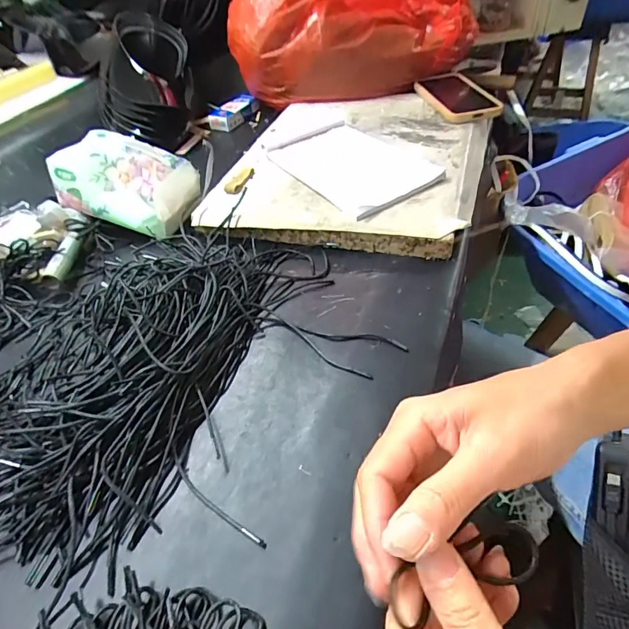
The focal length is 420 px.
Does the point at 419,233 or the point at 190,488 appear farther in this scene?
the point at 419,233

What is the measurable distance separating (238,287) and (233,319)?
37 mm

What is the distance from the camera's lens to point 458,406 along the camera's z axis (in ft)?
0.63

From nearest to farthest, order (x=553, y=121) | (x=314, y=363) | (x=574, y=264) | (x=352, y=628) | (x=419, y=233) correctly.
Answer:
(x=352, y=628) < (x=314, y=363) < (x=419, y=233) < (x=574, y=264) < (x=553, y=121)

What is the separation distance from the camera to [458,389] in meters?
0.21

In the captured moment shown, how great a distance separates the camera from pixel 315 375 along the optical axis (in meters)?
0.34

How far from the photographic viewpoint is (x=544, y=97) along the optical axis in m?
1.82

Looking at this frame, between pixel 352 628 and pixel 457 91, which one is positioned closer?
pixel 352 628

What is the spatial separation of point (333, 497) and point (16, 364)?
30.7cm

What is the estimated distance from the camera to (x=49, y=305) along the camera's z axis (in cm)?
44.0

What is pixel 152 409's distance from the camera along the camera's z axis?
0.31 metres

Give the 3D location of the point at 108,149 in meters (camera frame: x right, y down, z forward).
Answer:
(-0.236, -0.189, 0.485)

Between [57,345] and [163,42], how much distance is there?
63.2cm

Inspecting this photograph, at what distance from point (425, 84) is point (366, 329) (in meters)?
0.52

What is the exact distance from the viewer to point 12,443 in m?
0.29

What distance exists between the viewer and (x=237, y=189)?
516 millimetres

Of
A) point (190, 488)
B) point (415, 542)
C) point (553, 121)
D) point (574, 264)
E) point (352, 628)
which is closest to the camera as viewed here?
point (415, 542)

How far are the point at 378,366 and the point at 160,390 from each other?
0.550 ft

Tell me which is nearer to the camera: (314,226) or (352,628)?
(352,628)

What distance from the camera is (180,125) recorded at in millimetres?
697

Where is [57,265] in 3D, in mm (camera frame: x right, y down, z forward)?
(-277, -53, 458)

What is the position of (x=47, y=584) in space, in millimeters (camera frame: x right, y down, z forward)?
(-163, 165, 258)

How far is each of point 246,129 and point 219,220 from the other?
0.32 meters
